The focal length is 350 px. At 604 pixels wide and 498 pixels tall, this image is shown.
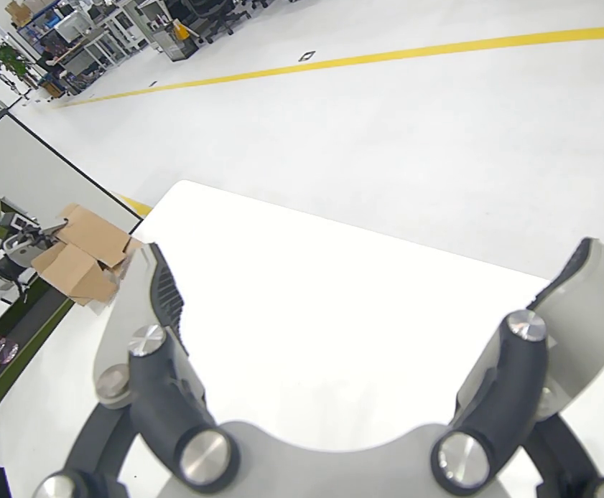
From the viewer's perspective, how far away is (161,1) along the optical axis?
3.176 metres

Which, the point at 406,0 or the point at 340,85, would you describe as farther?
the point at 406,0

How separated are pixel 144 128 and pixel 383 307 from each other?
3.330 m

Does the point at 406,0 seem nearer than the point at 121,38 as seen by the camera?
Yes

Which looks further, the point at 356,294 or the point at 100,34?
the point at 100,34

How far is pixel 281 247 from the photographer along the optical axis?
0.536 metres

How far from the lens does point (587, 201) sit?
88.0 centimetres

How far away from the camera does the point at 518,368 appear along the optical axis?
6.5 centimetres

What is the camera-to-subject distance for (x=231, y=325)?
50.3cm

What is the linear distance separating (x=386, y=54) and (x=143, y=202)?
1749 mm

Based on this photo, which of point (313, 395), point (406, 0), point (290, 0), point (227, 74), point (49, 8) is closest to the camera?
point (313, 395)

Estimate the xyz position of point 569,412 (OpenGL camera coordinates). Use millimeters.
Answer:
(212, -133, -248)

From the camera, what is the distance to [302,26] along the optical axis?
9.418 feet

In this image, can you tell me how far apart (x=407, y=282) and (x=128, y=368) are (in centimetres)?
34.4

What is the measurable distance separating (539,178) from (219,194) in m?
0.998

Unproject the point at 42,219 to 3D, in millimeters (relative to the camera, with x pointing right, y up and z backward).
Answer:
(-1062, 126, -1502)

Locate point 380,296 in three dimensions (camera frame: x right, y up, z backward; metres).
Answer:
(0.090, -0.054, -0.401)

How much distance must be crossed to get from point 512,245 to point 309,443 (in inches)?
34.51

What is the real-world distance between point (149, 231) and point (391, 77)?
1587 mm

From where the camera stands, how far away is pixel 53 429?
580 mm

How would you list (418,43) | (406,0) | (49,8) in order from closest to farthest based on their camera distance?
(418,43) → (406,0) → (49,8)

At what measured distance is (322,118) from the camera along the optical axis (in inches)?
73.58

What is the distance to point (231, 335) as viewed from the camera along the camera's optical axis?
492mm
